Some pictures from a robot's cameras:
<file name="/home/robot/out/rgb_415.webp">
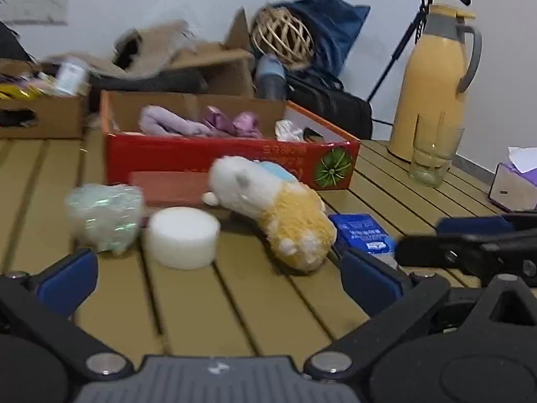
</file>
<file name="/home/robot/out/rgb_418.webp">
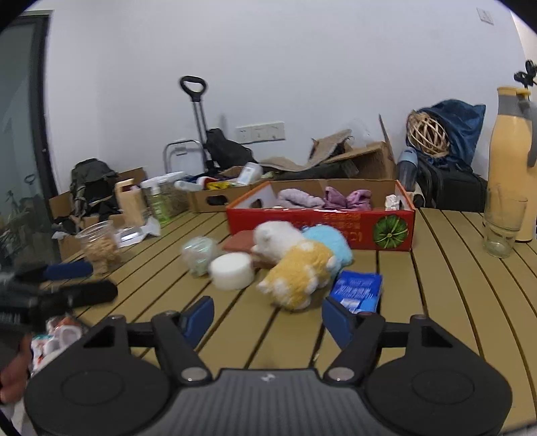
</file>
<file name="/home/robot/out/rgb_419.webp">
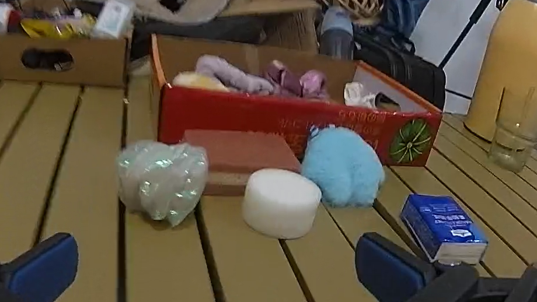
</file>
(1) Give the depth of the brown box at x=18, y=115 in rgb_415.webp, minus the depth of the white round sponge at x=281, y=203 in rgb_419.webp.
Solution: 216 millimeters
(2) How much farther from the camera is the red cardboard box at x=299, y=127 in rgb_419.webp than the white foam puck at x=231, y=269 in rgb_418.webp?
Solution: 105 millimeters
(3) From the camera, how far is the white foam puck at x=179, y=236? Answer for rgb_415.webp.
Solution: 303 millimeters
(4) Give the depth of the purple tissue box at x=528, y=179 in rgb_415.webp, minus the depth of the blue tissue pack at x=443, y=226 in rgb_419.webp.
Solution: 140 millimeters
